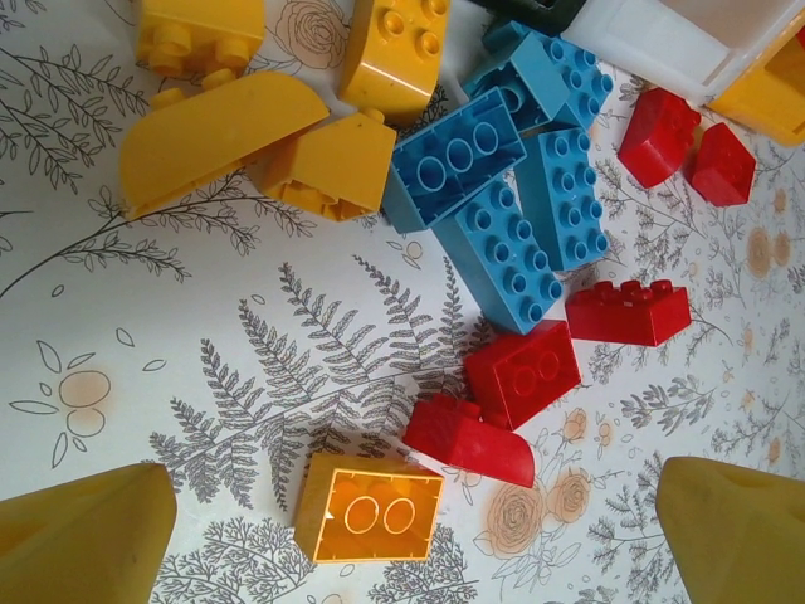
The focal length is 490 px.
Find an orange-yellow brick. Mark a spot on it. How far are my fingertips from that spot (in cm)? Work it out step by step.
Where the fingertips would meet: at (416, 482), depth ≈ 9.4 cm
Orange-yellow brick: at (189, 37), depth ≈ 13.5 cm
Forward = object depth - fingertip depth = 13.5 - 9.4 = 4.1 cm
Right of the fingertips ≈ -6.2 cm
Down from the fingertips ≈ -10.8 cm
Straight-line distance = sqrt(forward^2 + right^2 + down^2) = sqrt(4.1^2 + (-6.2)^2 + (-10.8)^2) = 13.1 cm
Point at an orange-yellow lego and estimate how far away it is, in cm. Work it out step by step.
Pixel: (365, 510)
Edge pixels: (299, 505), (434, 518)
Span in the image = sqrt((434 - 299)^2 + (518 - 505)^2) = 136 px
True span ≈ 5.1 cm
Distance = focal length * true span / span in the image = 490 * 5.1 / 136 = 18.4 cm
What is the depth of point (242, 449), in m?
0.170
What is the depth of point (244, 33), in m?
0.138
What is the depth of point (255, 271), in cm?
17.1
